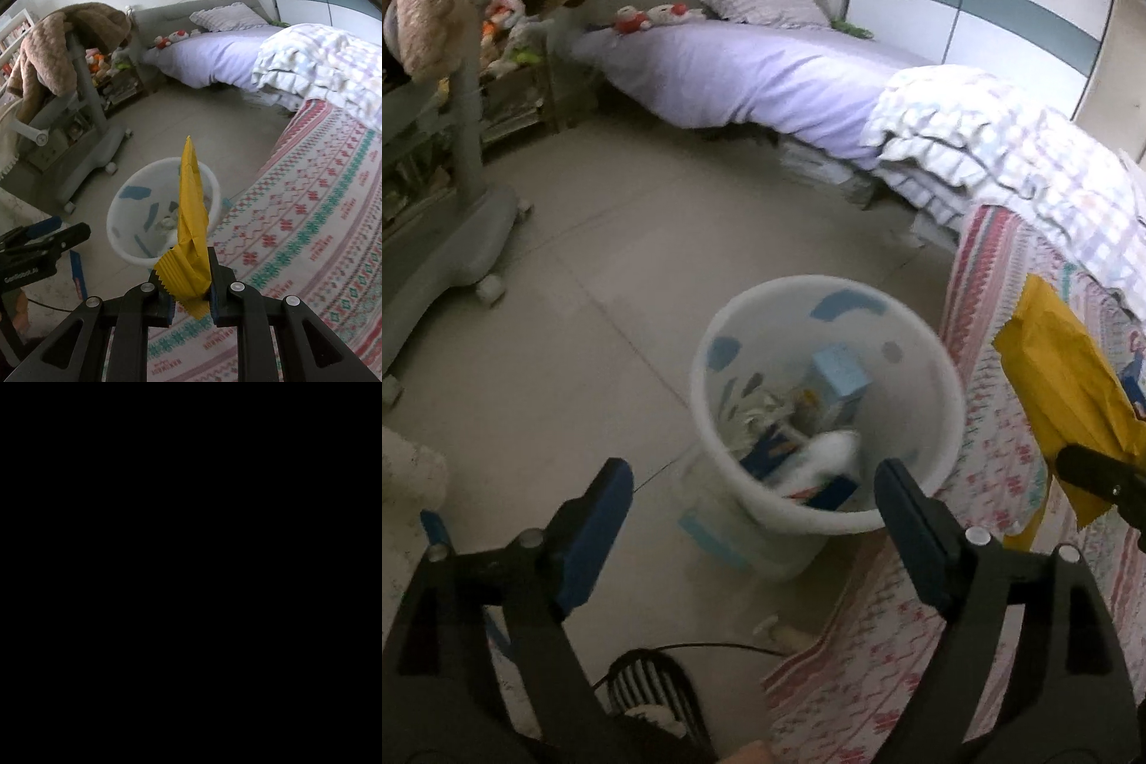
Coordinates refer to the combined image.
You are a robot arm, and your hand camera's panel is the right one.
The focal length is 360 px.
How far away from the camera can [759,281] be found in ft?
2.22

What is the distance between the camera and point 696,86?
2.143 ft

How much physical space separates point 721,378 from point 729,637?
1.112ft

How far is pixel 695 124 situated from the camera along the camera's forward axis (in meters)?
0.75

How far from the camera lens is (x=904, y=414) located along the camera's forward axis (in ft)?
0.95

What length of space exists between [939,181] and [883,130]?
0.369 ft

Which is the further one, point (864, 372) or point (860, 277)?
point (860, 277)

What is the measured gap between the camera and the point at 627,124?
1.01 metres

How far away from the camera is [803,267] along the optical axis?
2.348ft

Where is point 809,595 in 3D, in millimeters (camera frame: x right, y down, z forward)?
(61, 279, 410)

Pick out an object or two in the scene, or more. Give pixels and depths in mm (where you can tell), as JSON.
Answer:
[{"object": "white bottle", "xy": [830, 453]}, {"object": "black cable", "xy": [714, 645]}, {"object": "white trash bin", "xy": [945, 377], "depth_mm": 236}, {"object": "grey wheeled stand", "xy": [438, 236]}]

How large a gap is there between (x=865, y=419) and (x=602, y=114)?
1542mm

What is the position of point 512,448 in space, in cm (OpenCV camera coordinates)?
(-38.4, 10.5, 45.1)

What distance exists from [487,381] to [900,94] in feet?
2.70

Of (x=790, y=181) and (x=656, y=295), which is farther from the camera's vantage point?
(x=790, y=181)

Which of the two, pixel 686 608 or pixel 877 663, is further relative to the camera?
pixel 686 608

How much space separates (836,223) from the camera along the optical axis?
0.81 m

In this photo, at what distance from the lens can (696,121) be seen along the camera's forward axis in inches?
29.12
